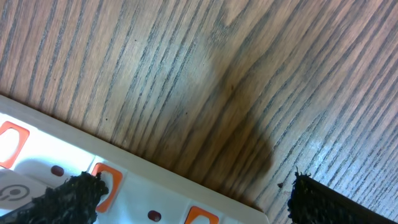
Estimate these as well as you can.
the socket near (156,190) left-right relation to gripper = Left.
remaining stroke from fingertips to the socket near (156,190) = 0.6 cm.
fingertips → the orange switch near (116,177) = 4.4 cm.
